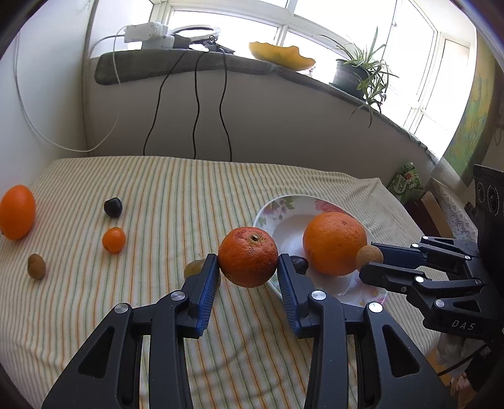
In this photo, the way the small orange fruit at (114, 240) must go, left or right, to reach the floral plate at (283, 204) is right.
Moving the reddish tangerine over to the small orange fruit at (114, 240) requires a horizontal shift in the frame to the left.
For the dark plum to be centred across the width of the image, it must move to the right.
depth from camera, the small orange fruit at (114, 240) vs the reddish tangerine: farther
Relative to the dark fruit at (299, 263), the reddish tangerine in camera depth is closer.
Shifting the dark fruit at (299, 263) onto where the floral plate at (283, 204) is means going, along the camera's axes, 0.5 centimetres to the left, 5.8 centimetres up and 6.1 centimetres forward.
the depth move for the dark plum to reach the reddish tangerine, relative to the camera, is closer
